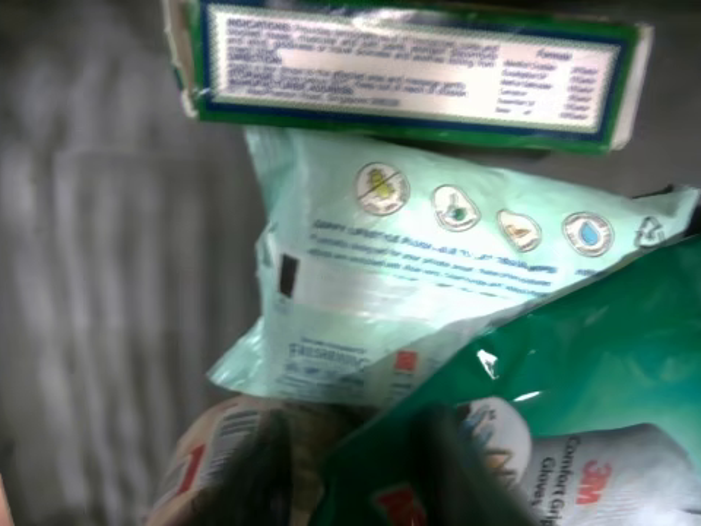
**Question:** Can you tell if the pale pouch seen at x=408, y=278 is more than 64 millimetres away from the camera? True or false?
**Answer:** true

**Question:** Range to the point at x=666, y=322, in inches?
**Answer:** 4.3

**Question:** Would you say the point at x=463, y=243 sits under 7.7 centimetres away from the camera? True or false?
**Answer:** false

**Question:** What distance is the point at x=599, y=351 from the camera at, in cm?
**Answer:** 10.9

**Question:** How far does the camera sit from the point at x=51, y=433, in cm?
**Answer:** 15.8

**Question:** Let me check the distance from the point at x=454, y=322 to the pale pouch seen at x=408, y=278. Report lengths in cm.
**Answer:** 1.7

